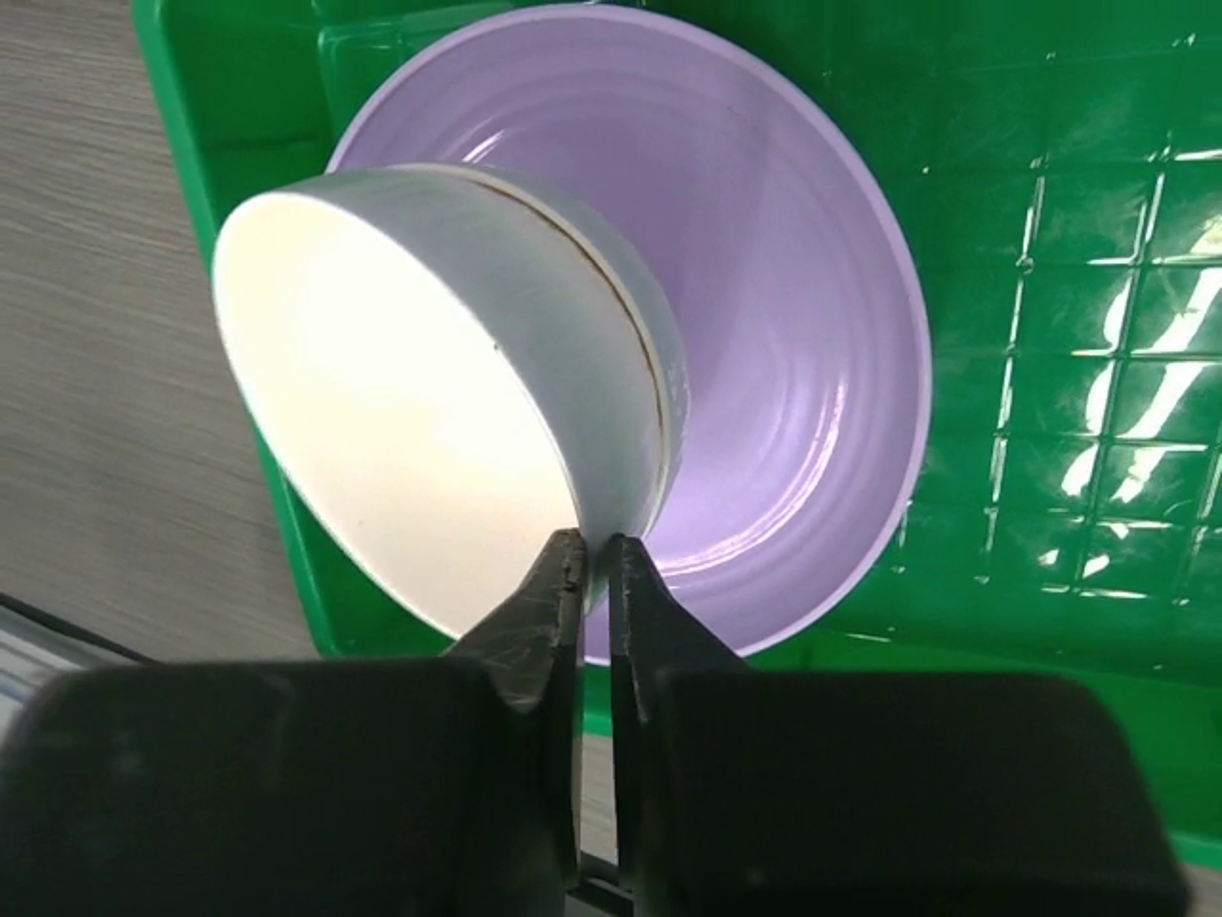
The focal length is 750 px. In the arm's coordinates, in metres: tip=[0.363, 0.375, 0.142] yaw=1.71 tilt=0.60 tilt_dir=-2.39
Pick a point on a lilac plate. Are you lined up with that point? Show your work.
Lilac plate: at (766, 230)
Where the gripper would land if it went straight down: (651, 487)
Offset right in the image ≈ 0.011 m
Offset up in the image ≈ 0.053 m
Image right, in the arm's axes = (cos(yaw), sin(yaw)) = (cos(1.71), sin(1.71)) = (-0.139, 0.990)
Image up, in the arm's axes = (-sin(yaw), cos(yaw)) = (-0.990, -0.139)
Move = offset right · image right + offset up · image up = 0.011 · (-0.139, 0.990) + 0.053 · (-0.990, -0.139) = (-0.054, 0.004) m
Target = tip + move = (0.363, 0.375) + (-0.054, 0.004) = (0.309, 0.379) m
Length of the move = √((-0.054)² + 0.004²) = 0.054 m
Lined up (within 0.02 m)? 0.054 ≥ 0.02, so no
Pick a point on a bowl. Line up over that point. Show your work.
Bowl: at (455, 358)
Where the gripper would land if it went straight down: (651, 487)
Offset right in the image ≈ -0.054 m
Offset up in the image ≈ 0.025 m
Image right, in the arm's axes = (cos(yaw), sin(yaw)) = (cos(1.71), sin(1.71)) = (-0.139, 0.990)
Image up, in the arm's axes = (-sin(yaw), cos(yaw)) = (-0.990, -0.139)
Move = offset right · image right + offset up · image up = -0.054 · (-0.139, 0.990) + 0.025 · (-0.990, -0.139) = (-0.017, -0.057) m
Target = tip + move = (0.363, 0.375) + (-0.017, -0.057) = (0.346, 0.318) m
Length of the move = √((-0.017)² + (-0.057)²) = 0.059 m
Lined up before the move (within 0.02 m)? 0.059 ≥ 0.02, so no
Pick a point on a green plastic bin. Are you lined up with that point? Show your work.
Green plastic bin: at (1037, 138)
Where the gripper would land if it went straight down: (651, 487)
Offset right in the image ≈ 0.075 m
Offset up in the image ≈ 0.077 m
Image right, in the arm's axes = (cos(yaw), sin(yaw)) = (cos(1.71), sin(1.71)) = (-0.139, 0.990)
Image up, in the arm's axes = (-sin(yaw), cos(yaw)) = (-0.990, -0.139)
Move = offset right · image right + offset up · image up = 0.075 · (-0.139, 0.990) + 0.077 · (-0.990, -0.139) = (-0.087, 0.064) m
Target = tip + move = (0.363, 0.375) + (-0.087, 0.064) = (0.276, 0.439) m
Length of the move = √((-0.087)² + 0.064²) = 0.108 m
Lined up (within 0.02 m)? 0.108 ≥ 0.02, so no
